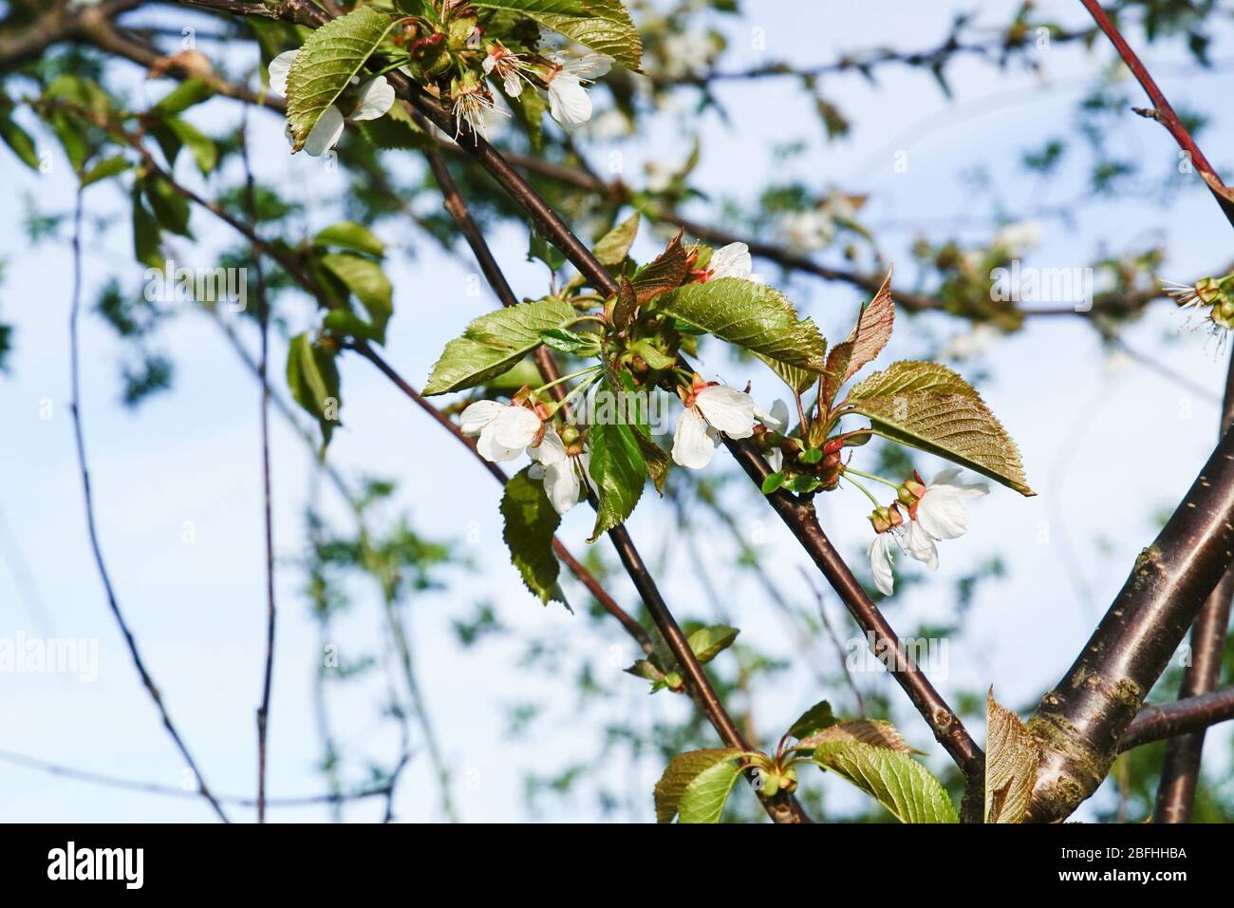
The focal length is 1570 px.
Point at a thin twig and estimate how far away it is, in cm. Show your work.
Pixel: (264, 466)
Edges: (245, 110), (264, 822)
Size in the image = √((264 − 245)² + (822 − 110)²) = 712 px
Actual size ≈ 32.9 cm
Distance = focal length × actual size / size in the image = 1570 × 32.9 / 712 = 72.5 cm
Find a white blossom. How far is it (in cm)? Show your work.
Pixel: (711, 423)
Edges: (673, 460), (744, 393)
Size in the image = √((744 − 673)² + (460 − 393)²) = 98 px
Actual size ≈ 3.2 cm
Distance = focal length × actual size / size in the image = 1570 × 3.2 / 98 = 51.3 cm
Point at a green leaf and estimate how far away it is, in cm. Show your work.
Pixel: (939, 419)
Edges: (865, 379), (1036, 493)
Size in the image = √((1036 − 865)² + (493 − 379)²) = 206 px
Actual size ≈ 6.8 cm
Distance = focal length × actual size / size in the image = 1570 × 6.8 / 206 = 51.8 cm
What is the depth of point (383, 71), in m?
0.54
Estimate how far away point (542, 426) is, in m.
0.53
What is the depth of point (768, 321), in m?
0.49
